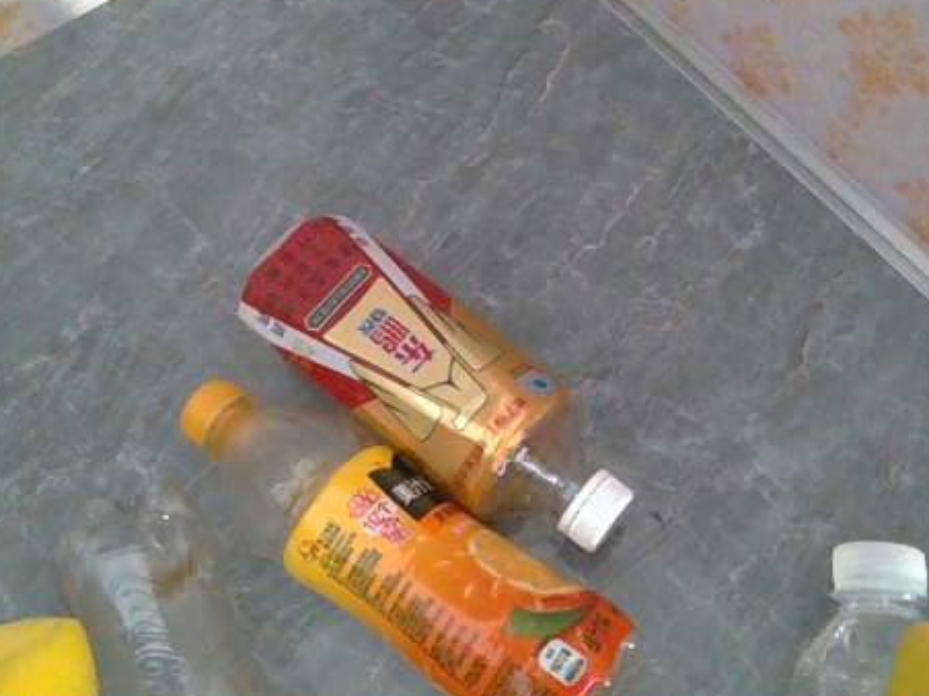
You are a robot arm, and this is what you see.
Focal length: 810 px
To drag the orange juice bottle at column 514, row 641 across to the white cap at column 588, row 518, does it go up or down in the image? Up.
Which sideways direction is toward the white cap at column 588, row 518 for the gripper, left or right? Right.
